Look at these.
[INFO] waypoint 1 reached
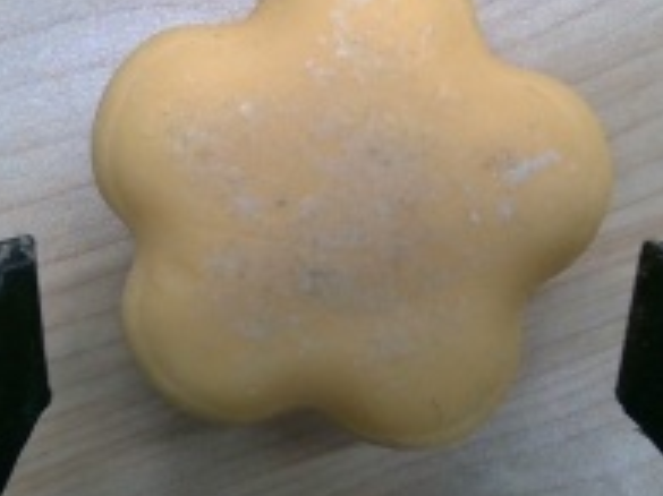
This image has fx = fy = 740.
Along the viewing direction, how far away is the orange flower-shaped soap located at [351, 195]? 84 mm
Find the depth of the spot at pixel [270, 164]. 83 mm
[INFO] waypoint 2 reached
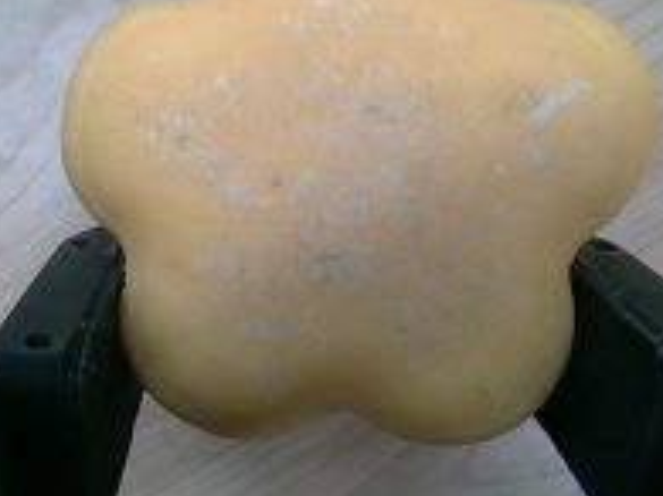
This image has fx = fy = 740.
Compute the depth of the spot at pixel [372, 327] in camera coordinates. 75 mm
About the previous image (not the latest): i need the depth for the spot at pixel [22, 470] 121 mm
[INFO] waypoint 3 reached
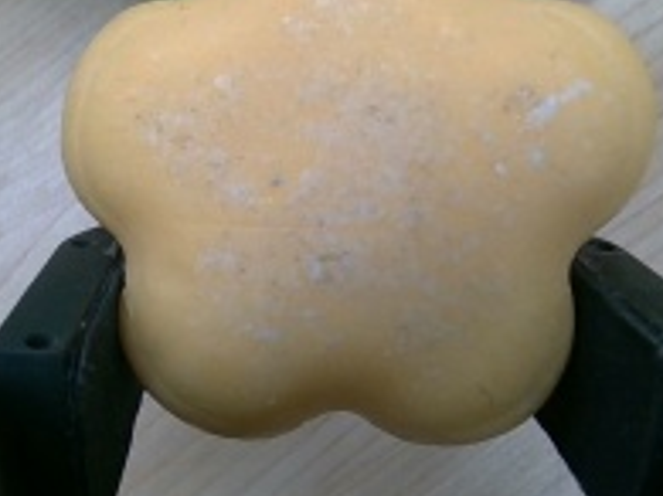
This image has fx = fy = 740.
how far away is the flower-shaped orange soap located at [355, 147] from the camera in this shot 72 mm
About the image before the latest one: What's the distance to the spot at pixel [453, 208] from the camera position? 74 mm
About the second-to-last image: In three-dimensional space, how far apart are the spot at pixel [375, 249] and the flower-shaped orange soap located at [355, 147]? 10 mm
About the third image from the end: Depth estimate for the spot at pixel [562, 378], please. 123 mm
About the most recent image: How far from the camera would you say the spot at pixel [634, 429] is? 77 mm
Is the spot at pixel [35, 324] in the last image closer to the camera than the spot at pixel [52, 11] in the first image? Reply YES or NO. YES
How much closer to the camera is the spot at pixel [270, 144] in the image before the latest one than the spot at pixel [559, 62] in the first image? 46 mm
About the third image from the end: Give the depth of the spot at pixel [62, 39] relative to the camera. 115 mm
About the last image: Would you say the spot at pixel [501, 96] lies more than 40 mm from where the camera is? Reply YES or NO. YES
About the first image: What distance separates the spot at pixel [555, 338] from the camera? 122 mm
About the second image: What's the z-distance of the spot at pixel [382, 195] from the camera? 73 mm
